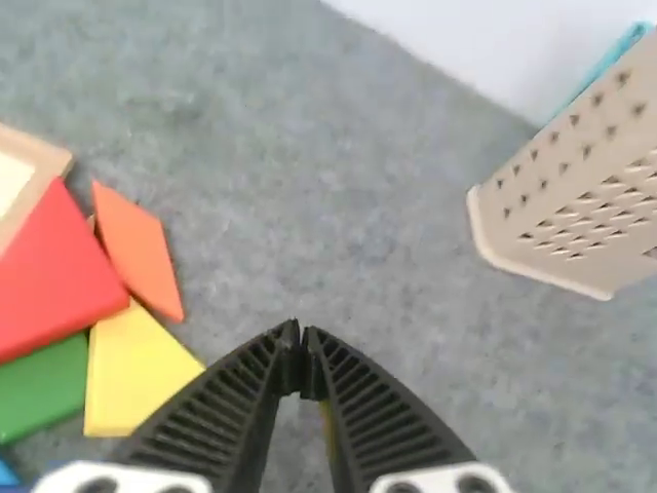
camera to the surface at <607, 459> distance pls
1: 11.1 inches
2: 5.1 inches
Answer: 1
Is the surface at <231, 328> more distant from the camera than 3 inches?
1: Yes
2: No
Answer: 1
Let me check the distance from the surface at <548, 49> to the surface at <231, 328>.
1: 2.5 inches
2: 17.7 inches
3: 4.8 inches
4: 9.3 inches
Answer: 2
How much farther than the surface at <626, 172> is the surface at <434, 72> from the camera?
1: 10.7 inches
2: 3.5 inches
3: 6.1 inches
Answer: 3
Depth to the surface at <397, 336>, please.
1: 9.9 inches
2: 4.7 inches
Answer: 1
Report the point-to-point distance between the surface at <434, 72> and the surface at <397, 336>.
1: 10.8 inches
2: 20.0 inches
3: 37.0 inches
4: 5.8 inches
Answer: 1
